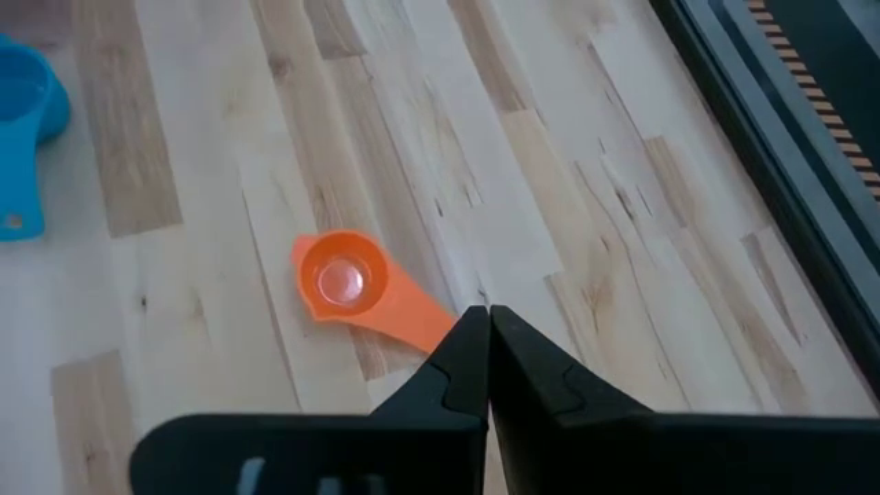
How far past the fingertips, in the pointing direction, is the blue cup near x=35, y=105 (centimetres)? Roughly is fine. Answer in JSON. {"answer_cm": 23}
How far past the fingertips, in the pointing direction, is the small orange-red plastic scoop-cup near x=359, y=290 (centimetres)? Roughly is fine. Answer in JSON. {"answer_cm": 19}
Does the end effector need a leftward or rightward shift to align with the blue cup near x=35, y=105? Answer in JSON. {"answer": "left"}
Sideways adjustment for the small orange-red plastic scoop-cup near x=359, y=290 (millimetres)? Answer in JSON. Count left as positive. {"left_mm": 72}
